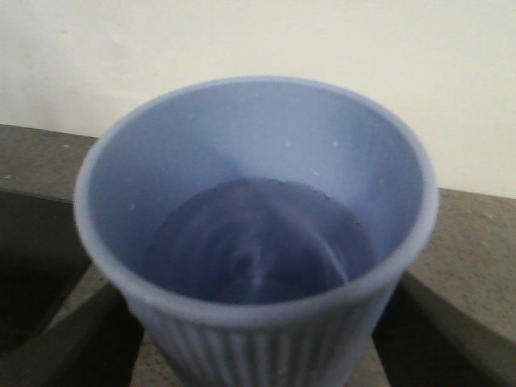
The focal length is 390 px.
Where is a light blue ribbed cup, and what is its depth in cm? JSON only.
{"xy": [203, 136], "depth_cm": 12.5}
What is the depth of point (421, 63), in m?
0.325
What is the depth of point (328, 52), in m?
0.334
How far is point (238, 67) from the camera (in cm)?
35.8
